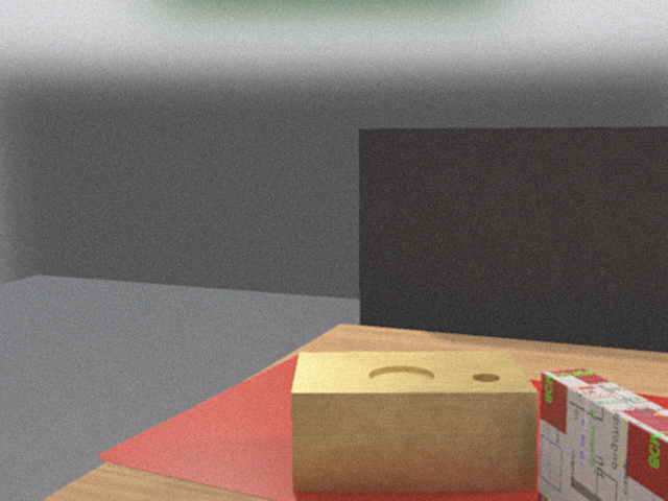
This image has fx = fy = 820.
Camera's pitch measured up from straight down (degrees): 81
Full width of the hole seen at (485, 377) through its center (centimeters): 2.1
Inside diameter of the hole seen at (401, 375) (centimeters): 5.0
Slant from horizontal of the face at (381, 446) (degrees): 90
